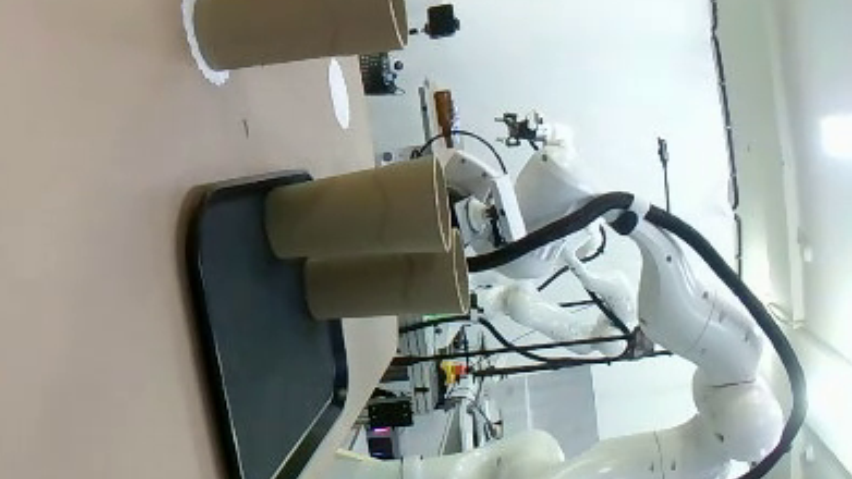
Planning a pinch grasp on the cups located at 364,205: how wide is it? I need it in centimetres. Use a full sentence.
The physical width of the cups located at 364,205 comes out to 7.2 centimetres.
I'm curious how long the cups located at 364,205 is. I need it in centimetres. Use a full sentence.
The estimate for the length of the cups located at 364,205 is 15.9 centimetres.
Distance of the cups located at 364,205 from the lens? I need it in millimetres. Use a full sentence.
In camera coordinates, the cups located at 364,205 has a depth of 666 millimetres.
